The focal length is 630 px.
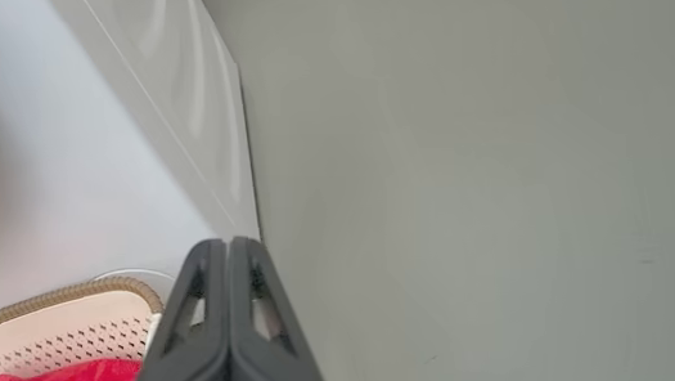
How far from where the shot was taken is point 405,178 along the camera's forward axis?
2.303ft

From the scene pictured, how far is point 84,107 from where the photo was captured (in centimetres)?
42.6

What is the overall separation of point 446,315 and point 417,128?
250mm

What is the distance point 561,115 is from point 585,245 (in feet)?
0.541

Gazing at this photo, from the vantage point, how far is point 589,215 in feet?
1.975

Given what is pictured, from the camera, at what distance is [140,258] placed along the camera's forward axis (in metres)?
0.540

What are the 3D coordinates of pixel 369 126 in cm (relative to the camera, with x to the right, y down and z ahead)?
(3.5, -7.6, 78.0)

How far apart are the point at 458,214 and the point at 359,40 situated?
36.5 centimetres

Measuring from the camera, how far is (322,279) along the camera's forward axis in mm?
641

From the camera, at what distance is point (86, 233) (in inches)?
19.98

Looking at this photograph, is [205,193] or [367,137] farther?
[367,137]

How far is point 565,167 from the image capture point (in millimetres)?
647

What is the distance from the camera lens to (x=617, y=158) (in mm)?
635

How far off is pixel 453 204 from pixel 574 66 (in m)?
0.212

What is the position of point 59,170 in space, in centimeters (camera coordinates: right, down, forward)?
(-21.0, -1.6, 45.7)

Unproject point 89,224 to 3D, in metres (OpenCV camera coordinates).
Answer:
(-0.204, 0.028, 0.500)

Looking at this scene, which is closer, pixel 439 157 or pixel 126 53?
pixel 126 53

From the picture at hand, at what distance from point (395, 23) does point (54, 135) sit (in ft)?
1.907

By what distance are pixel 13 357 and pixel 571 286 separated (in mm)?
505

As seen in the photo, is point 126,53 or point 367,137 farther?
point 367,137

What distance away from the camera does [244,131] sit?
2.681 feet
